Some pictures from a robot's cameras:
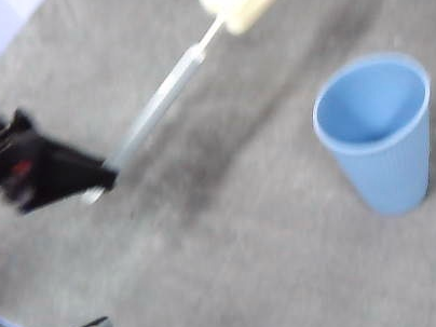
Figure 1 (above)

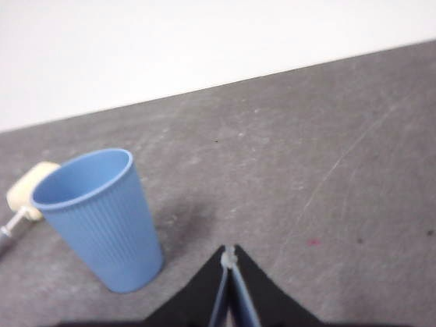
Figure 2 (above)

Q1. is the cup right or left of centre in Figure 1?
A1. Right

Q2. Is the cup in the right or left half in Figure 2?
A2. Left

